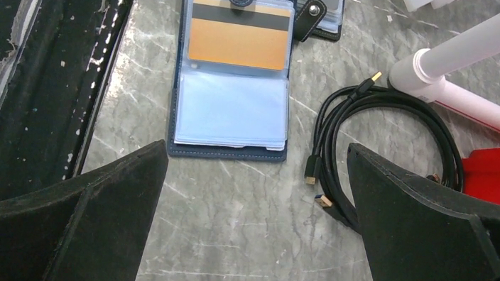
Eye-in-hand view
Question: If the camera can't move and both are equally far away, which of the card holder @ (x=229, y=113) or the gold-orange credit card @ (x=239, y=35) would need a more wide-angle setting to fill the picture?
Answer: the card holder

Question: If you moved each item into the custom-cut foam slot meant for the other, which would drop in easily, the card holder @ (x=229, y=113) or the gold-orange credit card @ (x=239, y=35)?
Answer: the gold-orange credit card

